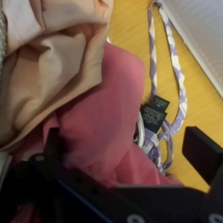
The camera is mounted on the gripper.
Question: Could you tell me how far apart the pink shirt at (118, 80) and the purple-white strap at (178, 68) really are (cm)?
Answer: 8.8 centimeters

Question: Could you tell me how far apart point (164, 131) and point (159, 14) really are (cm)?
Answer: 12.2 centimeters

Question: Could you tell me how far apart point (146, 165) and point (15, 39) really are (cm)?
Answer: 14.5 centimeters

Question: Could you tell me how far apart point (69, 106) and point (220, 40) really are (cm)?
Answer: 14.3 centimeters

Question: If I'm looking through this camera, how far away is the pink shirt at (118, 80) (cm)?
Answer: 19.3 centimeters

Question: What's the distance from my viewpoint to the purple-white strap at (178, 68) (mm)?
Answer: 250 millimeters

